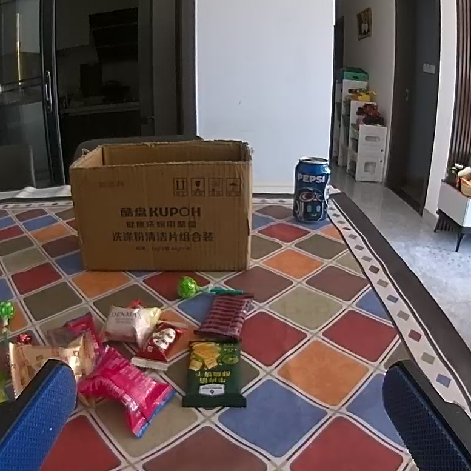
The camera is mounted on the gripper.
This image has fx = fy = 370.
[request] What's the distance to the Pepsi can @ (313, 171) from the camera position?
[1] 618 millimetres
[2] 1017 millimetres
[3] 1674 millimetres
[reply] 1
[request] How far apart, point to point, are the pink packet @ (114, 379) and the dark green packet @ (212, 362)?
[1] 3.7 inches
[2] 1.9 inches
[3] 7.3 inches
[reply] 1
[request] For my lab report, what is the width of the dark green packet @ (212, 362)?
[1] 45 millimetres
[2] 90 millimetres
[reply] 1
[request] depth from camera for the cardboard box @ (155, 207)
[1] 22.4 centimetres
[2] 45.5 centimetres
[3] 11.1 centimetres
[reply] 2
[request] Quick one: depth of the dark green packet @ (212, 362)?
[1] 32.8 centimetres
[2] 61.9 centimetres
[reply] 1
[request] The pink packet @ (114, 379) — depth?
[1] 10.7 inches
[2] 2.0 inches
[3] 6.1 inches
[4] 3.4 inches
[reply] 1
